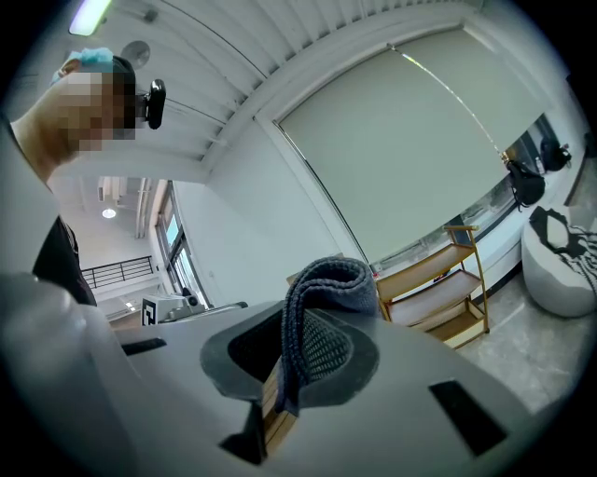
Camera-to-surface at x=186, y=261 range in m? Number only.
3.29
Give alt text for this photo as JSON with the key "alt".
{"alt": "Fisheye view of a gripper with a dark cloth in a bright room, with a person at the left"}
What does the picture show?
A fisheye camera view shows a dark blue-grey cloth at a gripper, with a person on the left and a bright room behind.
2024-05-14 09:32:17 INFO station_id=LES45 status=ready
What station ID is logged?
The logged station ID is LES45.
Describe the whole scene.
A folded dark cloth sits at the gripper in the foreground, seen through a wide fisheye lens. A person wearing a headband-like strap with a black device stands at the left, their face pixelated. Behind are a large window with a lowered blind, a tiered shelf cart, and a white beanbag-like seat with a black design.
Which of these two is further from the camera: the folded cloth near x=354, y=291, the surface at x=270, y=248?
surface at x=270, y=248
